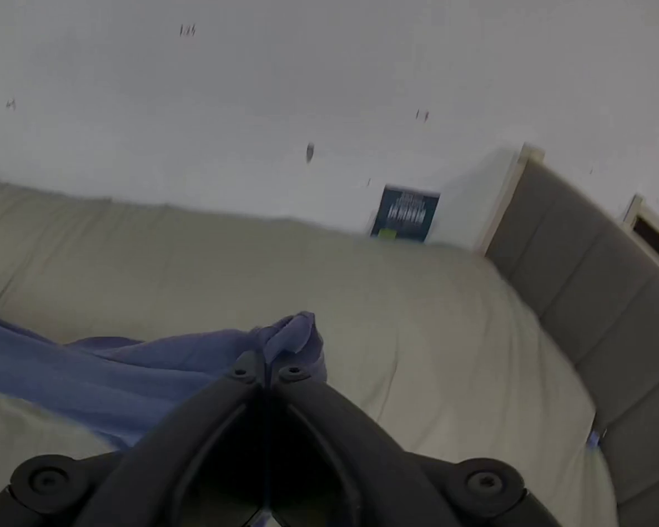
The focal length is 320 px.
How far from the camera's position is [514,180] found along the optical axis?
0.794 metres

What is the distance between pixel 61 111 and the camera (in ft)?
1.938

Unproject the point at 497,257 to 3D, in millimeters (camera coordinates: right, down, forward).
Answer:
(473, -4, 818)

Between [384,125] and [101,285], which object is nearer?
[101,285]

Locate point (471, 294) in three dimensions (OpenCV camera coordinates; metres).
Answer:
(0.328, 0.078, 0.692)

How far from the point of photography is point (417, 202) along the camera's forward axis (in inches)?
34.80

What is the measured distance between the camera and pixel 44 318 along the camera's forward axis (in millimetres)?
377

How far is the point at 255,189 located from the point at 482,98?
668 mm

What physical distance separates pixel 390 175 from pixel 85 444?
0.859 meters

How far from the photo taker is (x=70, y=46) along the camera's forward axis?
0.489 m

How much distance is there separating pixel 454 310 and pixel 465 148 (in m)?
0.449

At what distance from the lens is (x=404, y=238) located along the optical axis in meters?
0.952

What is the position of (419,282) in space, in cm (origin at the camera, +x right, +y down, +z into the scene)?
(20.7, 4.5, 70.8)

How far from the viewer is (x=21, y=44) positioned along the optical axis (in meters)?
0.432

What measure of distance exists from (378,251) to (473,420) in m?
0.465

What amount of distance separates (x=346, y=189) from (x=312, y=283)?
32.7cm

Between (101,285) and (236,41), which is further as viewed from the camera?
(236,41)

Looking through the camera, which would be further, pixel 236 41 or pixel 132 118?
pixel 132 118

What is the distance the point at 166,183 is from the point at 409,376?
76.3cm

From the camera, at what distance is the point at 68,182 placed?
2.377ft

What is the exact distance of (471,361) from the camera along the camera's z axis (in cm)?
52.8
